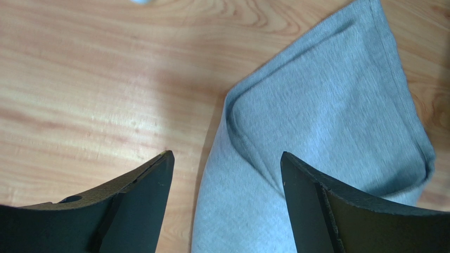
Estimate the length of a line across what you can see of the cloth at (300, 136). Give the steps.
Actual size ≈ 21.7 cm
Edges: (203, 175), (409, 93)
Size in pixels = sqrt((409 - 203)^2 + (175 - 93)^2) = 222 px
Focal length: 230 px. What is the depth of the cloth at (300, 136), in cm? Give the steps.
Depth = focal length * actual size / size in pixels = 230 * 21.7 / 222 = 22.5 cm
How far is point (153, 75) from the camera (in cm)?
18.5
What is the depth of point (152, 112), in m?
0.19
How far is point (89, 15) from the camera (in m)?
0.17
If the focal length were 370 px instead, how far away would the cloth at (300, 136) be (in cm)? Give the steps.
Depth = focal length * actual size / size in pixels = 370 * 21.7 / 222 = 36.2 cm
